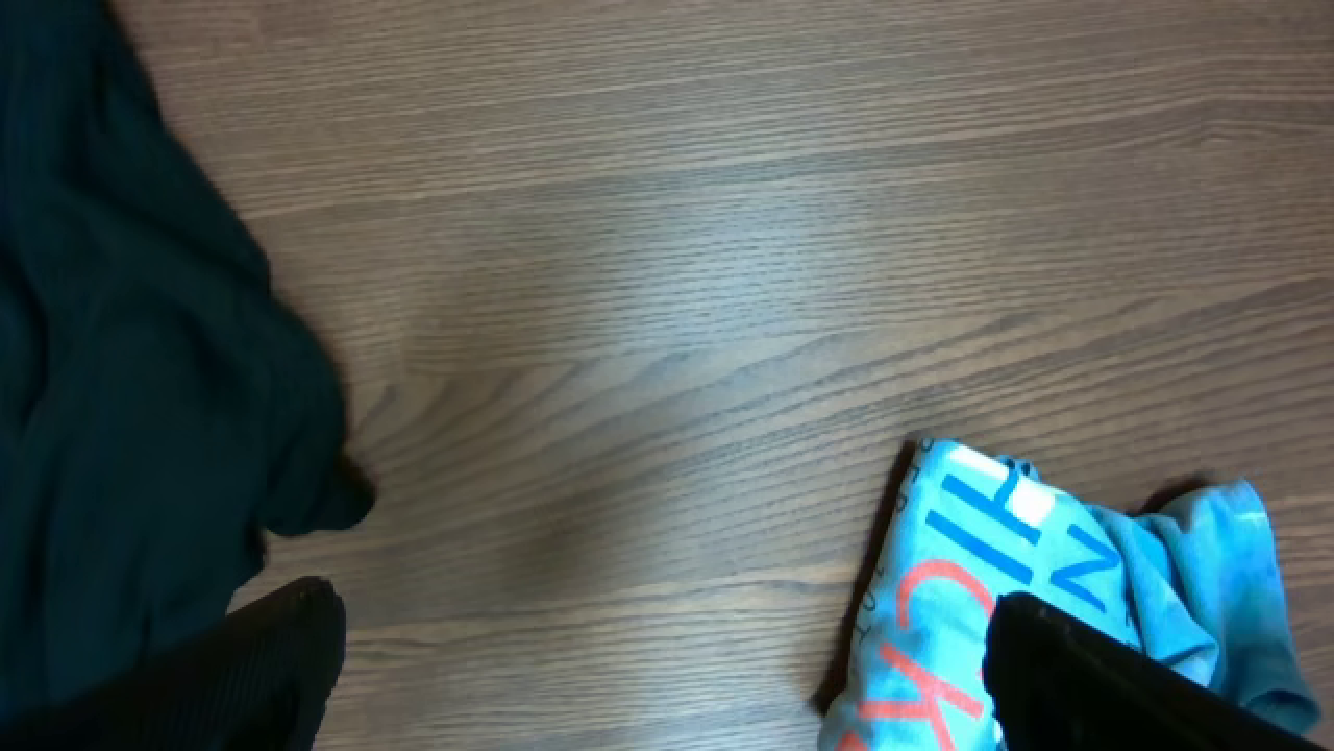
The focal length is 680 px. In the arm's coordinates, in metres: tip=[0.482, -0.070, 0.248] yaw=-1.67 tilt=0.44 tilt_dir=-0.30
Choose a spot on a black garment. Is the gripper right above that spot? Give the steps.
Black garment: at (174, 428)
Spot straight below the gripper: (623, 431)
Gap right in the picture ≈ -0.201 m
Gap up in the picture ≈ 0.004 m
Picture right, in the arm's axes = (cos(yaw), sin(yaw)) = (cos(-1.67), sin(-1.67)) = (-0.099, -0.995)
Picture up, in the arm's axes = (-sin(yaw), cos(yaw)) = (0.995, -0.099)
Move = gap right * picture right + gap up * picture up = -0.201 * (-0.099, -0.995) + 0.004 * (0.995, -0.099) = (0.024, 0.200) m
Target = tip + move = (0.482, -0.070) + (0.024, 0.200) = (0.506, 0.130) m
Distance to move = sqrt(0.024^2 + 0.200^2) = 0.201 m
Lined up (within 0.02 m)? 0.201 >= 0.02, so no
